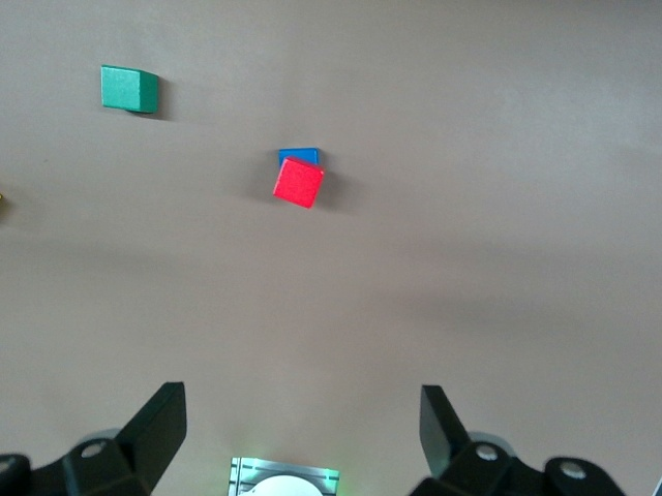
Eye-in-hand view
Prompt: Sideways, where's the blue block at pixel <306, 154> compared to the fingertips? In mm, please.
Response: 21 mm left

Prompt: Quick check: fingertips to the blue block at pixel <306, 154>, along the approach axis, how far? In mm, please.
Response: approx. 375 mm

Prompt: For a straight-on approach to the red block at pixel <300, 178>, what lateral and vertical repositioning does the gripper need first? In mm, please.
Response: 26 mm left / 108 mm up

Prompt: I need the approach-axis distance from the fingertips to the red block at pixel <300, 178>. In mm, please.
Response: approx. 331 mm

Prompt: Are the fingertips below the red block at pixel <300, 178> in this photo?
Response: yes

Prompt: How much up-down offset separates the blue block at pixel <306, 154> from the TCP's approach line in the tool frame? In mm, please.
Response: 141 mm up

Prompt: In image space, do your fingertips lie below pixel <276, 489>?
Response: no

